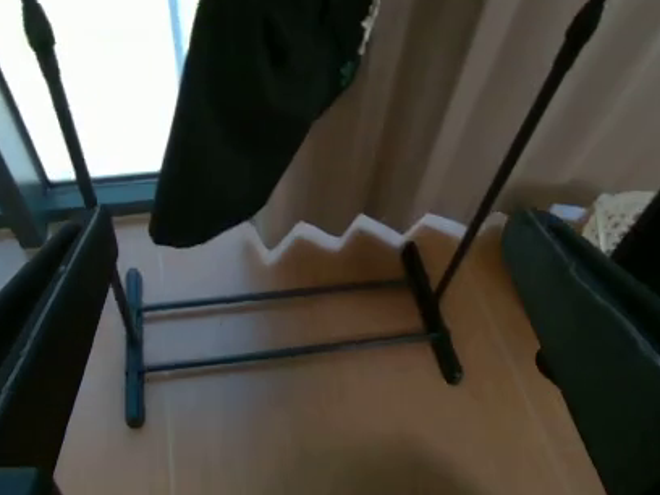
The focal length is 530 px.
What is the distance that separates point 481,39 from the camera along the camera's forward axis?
104.2cm

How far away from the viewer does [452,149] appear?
1360 mm

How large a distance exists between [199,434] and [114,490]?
205mm

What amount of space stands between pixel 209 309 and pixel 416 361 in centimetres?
52.6

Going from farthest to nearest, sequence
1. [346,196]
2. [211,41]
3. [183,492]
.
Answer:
[346,196] > [183,492] > [211,41]

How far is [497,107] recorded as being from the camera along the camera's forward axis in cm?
124.8

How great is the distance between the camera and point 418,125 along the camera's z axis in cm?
122.2

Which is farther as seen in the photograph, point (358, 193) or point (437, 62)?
point (358, 193)

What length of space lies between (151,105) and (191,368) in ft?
2.400

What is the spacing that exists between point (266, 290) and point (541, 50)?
2.694ft

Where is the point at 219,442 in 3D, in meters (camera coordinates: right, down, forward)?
(-0.245, 0.427, 1.137)

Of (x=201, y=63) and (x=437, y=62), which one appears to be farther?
(x=437, y=62)

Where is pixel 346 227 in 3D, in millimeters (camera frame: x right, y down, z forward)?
(41, -57, 1495)

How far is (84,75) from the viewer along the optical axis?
1.295 metres

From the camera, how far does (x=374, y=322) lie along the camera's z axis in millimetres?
1355

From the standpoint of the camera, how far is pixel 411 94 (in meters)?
1.171

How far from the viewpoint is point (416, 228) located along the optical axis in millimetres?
1557

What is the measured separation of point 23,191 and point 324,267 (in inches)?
31.96

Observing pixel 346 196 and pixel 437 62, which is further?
pixel 346 196

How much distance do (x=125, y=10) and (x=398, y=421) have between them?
44.59 inches

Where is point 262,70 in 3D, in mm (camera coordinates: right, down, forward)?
(-68, -174, 514)

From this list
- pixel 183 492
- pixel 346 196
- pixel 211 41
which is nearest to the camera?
pixel 211 41

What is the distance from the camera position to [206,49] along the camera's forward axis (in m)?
0.433
